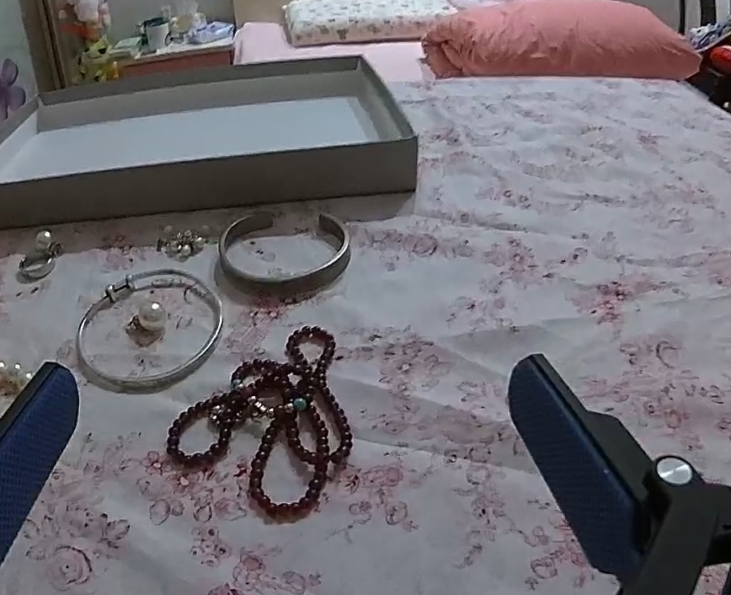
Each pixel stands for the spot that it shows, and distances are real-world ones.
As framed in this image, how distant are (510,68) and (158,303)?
1.10 meters

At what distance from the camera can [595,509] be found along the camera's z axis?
0.08 m

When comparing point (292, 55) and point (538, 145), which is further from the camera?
point (292, 55)

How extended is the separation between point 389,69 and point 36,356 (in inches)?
56.54

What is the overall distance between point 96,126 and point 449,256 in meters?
0.35

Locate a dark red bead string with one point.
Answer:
(280, 426)

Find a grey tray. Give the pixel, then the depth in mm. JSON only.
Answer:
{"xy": [170, 182], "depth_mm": 276}

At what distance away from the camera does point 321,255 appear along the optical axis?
0.854ft

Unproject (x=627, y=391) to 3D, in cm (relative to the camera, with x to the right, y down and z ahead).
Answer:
(10.5, 4.0, 18.7)

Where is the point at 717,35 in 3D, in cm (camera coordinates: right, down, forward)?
(162.6, -104.8, 170.6)

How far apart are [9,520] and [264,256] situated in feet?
0.66

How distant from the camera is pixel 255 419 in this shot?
0.604 feet

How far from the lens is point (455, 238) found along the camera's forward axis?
271mm

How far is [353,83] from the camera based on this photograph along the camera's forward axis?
440 mm

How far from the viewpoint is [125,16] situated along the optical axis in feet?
6.05

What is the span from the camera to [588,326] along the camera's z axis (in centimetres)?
21.7

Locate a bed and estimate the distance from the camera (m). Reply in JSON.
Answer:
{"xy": [577, 187], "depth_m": 0.311}

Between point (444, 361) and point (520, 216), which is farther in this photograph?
point (520, 216)

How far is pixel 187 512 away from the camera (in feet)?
0.50

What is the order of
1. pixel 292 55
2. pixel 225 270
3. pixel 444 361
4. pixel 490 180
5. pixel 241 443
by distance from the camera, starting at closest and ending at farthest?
pixel 241 443 → pixel 444 361 → pixel 225 270 → pixel 490 180 → pixel 292 55
